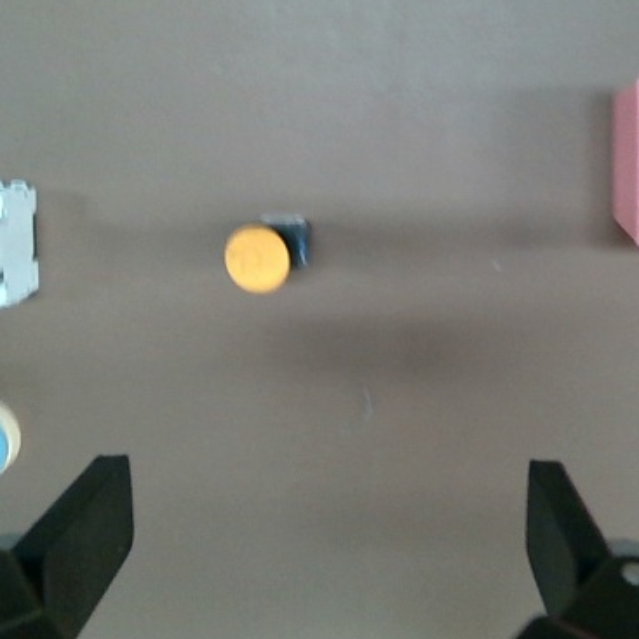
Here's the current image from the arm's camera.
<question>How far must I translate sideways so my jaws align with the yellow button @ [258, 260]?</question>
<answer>Left: 59 mm.</answer>
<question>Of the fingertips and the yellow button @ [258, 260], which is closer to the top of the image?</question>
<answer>The yellow button @ [258, 260].</answer>
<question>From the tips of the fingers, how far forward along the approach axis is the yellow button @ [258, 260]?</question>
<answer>~241 mm.</answer>
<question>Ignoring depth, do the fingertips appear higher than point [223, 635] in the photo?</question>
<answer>Yes.</answer>
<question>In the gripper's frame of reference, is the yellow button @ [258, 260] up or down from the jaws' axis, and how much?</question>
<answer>Up: 16 mm.</answer>
